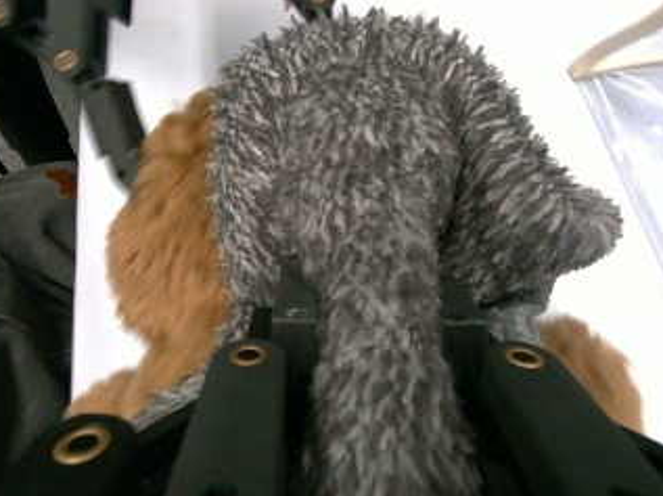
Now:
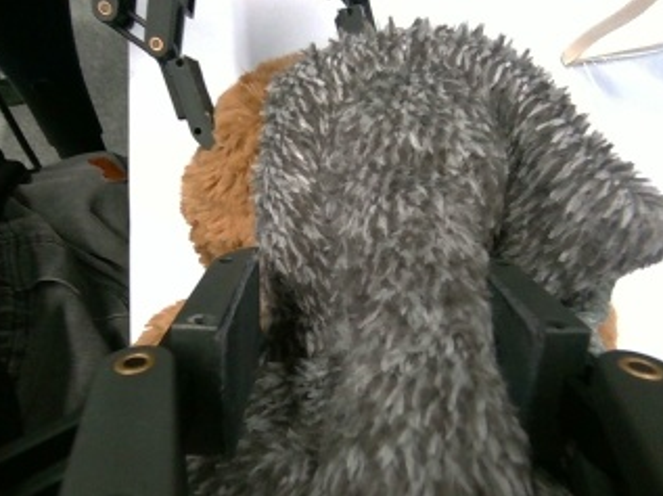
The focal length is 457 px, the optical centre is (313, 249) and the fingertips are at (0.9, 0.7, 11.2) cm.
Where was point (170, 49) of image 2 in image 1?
[86, 67]
